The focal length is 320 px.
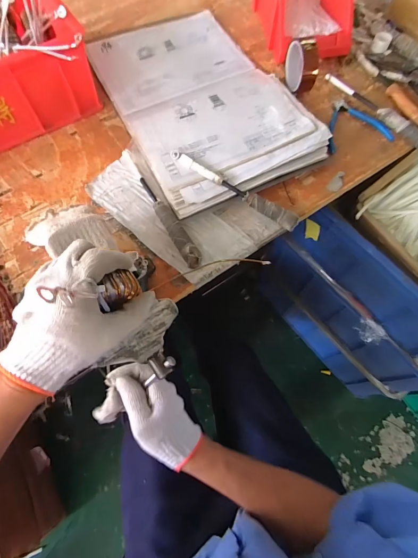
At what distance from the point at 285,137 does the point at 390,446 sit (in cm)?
104.3

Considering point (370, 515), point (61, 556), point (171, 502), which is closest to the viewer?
point (370, 515)

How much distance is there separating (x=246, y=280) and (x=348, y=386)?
515 mm

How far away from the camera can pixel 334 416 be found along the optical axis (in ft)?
3.639

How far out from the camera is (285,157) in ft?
1.876

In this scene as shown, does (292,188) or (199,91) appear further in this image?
(199,91)

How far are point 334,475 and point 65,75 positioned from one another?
831mm

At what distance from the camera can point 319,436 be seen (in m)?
1.076

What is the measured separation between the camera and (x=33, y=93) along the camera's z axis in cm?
55.1

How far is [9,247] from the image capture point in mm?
530

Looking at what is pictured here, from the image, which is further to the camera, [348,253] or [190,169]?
[348,253]

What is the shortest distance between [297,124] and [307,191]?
0.423ft

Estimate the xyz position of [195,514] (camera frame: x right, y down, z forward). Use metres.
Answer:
(-0.020, 0.354, 0.489)

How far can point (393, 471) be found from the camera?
3.379ft

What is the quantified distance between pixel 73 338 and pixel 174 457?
0.723 feet

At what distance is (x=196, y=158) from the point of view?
56.7cm

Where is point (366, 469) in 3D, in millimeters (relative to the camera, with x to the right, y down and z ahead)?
(498, 602, 1025)

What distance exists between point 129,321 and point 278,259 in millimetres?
762

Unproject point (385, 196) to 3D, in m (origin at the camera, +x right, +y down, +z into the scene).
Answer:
(0.386, -0.180, 0.709)

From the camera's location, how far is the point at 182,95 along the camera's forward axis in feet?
2.115

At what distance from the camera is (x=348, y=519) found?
1.173ft

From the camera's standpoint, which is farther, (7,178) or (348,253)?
(348,253)

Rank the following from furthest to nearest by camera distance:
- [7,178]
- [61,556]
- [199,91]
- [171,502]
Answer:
1. [61,556]
2. [199,91]
3. [7,178]
4. [171,502]
